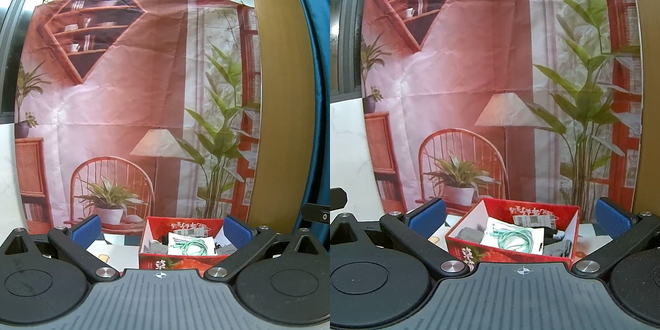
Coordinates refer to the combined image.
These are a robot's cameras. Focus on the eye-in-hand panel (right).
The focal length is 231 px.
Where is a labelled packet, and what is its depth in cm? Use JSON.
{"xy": [533, 219], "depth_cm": 69.4}
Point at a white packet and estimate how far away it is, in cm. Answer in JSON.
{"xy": [516, 239], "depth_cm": 54.4}
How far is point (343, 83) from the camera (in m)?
1.135
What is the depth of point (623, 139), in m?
0.797
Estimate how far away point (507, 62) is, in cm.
80.9
